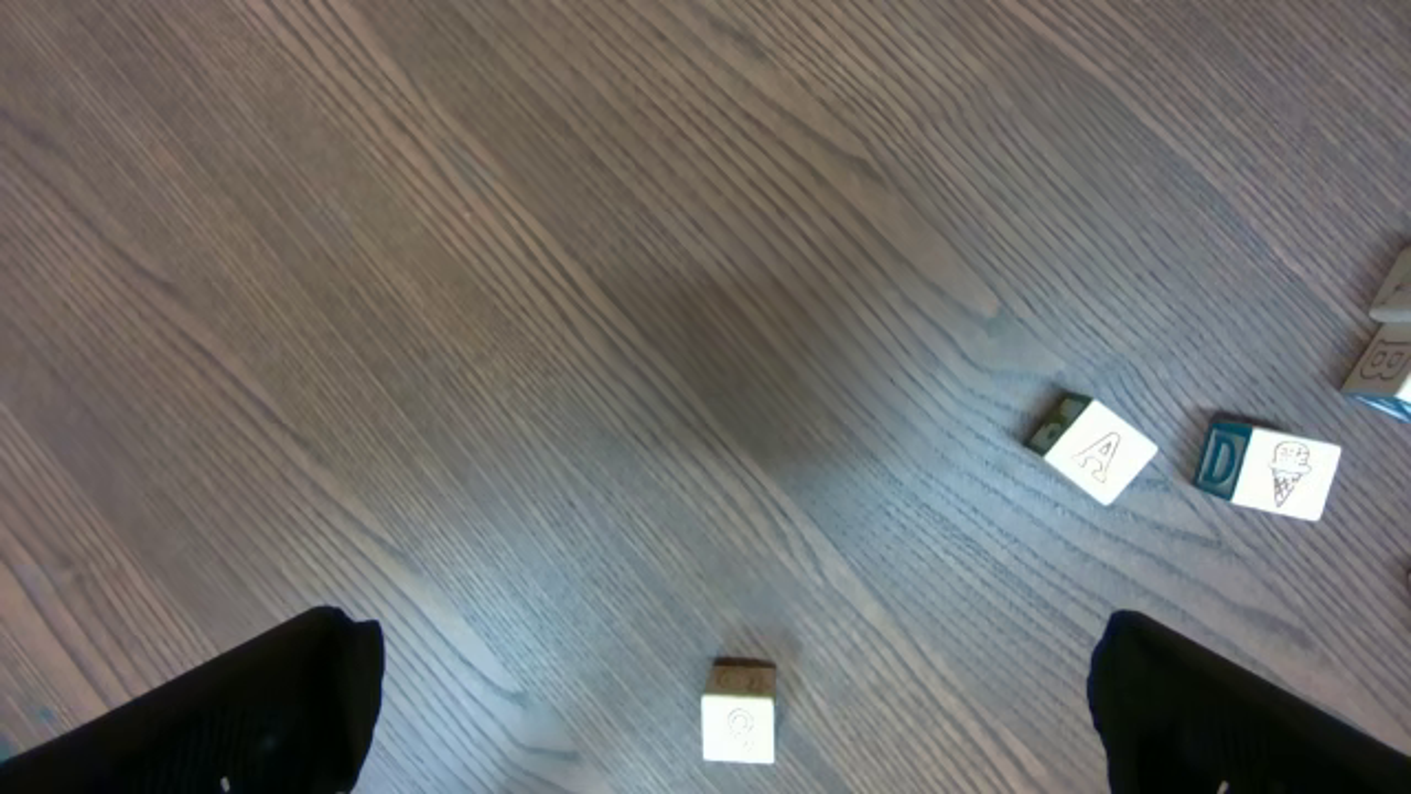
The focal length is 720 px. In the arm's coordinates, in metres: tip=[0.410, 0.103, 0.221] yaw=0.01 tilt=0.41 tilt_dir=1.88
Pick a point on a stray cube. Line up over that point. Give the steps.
Stray cube: at (737, 702)
Going straight down, the gripper lands at: (771, 442)
Offset right in the image ≈ -0.012 m
Offset up in the image ≈ -0.108 m
Image right, in the arm's axes = (cos(yaw), sin(yaw)) = (cos(0.01), sin(0.01)) = (1.000, 0.010)
Image up, in the arm's axes = (-sin(yaw), cos(yaw)) = (-0.010, 1.000)
Move = offset right · image right + offset up · image up = -0.012 · (1.000, 0.010) + (-0.108) · (-0.010, 1.000) = (-0.011, -0.108) m
New position = tip + move = (0.410, 0.103) + (-0.011, -0.108) = (0.399, -0.005) m
Distance to move = √((-0.011)² + (-0.108)²) = 0.109 m
Lined up already (within 0.02 m)? 0.109 ≥ 0.02, so no
